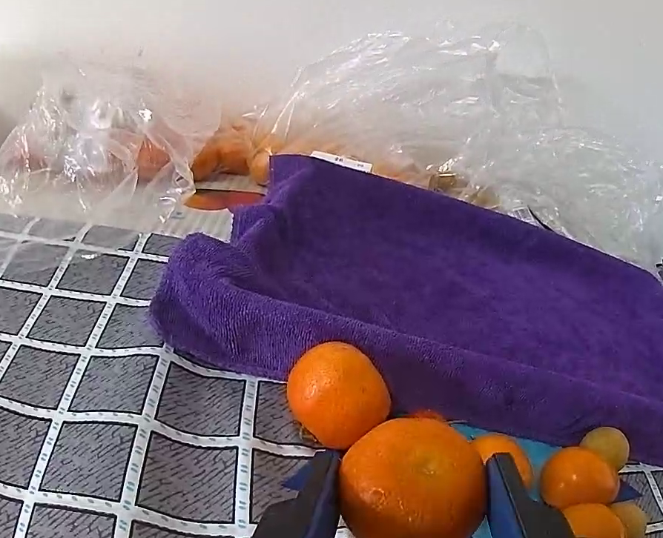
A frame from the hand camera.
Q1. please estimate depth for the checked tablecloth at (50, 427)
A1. Estimated at 15.4 cm.

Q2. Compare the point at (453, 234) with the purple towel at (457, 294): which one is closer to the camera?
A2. the purple towel at (457, 294)

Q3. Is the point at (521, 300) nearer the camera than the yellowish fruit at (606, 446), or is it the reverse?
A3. Looks like the yellowish fruit at (606, 446).

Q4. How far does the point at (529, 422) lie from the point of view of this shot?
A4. 19.2 cm or so.

